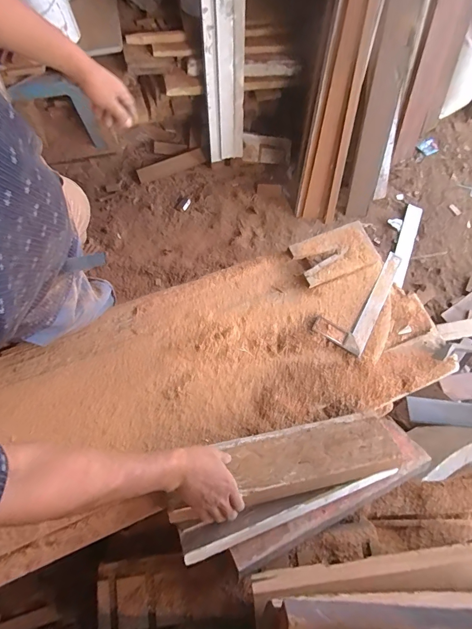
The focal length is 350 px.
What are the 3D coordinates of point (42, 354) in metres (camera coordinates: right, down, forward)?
(-0.411, 0.084, 0.736)

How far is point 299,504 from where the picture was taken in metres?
0.652

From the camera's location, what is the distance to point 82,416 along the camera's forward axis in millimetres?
711

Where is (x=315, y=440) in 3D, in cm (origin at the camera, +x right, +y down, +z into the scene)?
(15.4, 24.2, 69.4)

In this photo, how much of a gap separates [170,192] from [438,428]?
57.16 inches

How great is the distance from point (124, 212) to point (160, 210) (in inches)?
6.49

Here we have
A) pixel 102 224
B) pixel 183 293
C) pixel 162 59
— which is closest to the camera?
pixel 183 293

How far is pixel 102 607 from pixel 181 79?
162.6 centimetres

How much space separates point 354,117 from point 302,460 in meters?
1.381

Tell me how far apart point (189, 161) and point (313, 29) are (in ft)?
2.402

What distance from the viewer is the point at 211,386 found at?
29.61 inches

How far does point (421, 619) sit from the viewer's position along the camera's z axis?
569 mm

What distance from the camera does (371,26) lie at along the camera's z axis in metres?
1.171

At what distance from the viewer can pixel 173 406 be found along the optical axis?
72.6 centimetres

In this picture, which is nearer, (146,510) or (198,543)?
(198,543)

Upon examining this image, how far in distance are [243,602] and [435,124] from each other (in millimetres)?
2277

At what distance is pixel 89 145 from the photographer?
62.70 inches

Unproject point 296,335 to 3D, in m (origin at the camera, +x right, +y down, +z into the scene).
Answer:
(0.137, 0.046, 0.802)

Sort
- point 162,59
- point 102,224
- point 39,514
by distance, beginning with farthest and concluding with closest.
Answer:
point 102,224 → point 162,59 → point 39,514

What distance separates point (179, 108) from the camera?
1545 millimetres

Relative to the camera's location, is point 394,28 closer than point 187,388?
No

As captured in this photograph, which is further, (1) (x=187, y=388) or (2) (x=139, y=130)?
(2) (x=139, y=130)

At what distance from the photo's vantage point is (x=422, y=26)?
4.088 feet
